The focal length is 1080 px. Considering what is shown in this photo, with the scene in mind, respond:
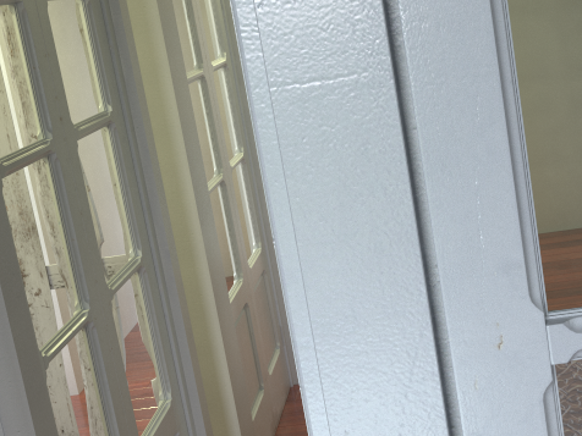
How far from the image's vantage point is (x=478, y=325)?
2.77 feet

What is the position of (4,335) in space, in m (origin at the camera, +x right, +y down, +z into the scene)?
(-0.57, 0.23, 2.21)

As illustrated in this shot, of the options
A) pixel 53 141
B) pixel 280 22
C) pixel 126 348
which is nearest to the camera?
pixel 280 22

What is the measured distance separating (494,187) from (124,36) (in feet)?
8.45

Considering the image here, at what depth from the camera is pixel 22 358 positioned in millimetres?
2235

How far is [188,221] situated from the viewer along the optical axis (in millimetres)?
3824

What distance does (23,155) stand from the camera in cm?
250

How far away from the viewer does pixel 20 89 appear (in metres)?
3.82

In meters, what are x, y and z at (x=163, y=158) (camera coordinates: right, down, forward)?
(-0.44, -0.21, 3.78)

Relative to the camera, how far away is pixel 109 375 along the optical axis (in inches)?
112

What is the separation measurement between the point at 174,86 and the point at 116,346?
1.13m

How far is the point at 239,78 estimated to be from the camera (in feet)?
16.5

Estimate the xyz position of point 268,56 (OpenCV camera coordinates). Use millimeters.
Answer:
(-17, -120, 805)

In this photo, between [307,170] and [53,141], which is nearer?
[307,170]

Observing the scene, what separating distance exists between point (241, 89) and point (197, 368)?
1862mm

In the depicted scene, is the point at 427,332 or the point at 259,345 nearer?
the point at 427,332

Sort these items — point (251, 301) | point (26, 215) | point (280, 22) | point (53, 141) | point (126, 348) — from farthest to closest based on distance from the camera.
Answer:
point (126, 348) > point (251, 301) > point (26, 215) > point (53, 141) > point (280, 22)

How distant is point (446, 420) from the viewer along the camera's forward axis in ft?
2.81

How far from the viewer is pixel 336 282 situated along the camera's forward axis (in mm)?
840

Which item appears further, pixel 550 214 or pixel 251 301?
pixel 251 301

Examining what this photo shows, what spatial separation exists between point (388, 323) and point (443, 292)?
5 centimetres

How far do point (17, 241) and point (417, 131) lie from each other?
131 inches

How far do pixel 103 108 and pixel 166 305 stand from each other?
0.65m
